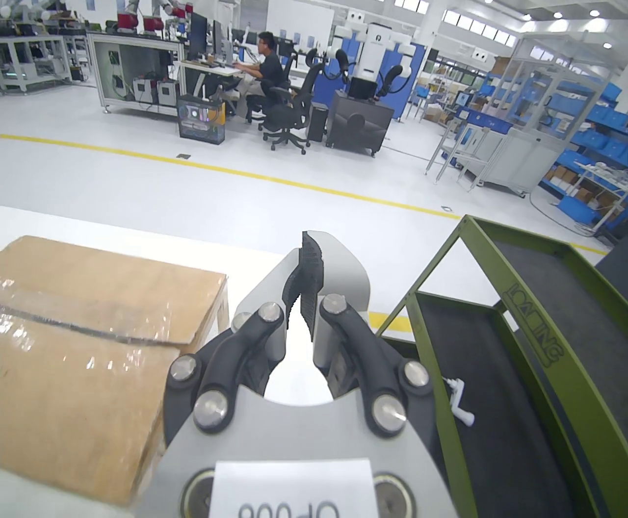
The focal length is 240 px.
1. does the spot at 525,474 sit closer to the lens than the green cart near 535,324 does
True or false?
False.
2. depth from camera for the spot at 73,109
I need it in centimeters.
274 centimeters.
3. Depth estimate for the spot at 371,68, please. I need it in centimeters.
297 centimeters.
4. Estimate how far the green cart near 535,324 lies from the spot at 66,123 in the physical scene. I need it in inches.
154 inches.
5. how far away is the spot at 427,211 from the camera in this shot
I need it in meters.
2.46 meters.
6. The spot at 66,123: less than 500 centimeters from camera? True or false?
True.
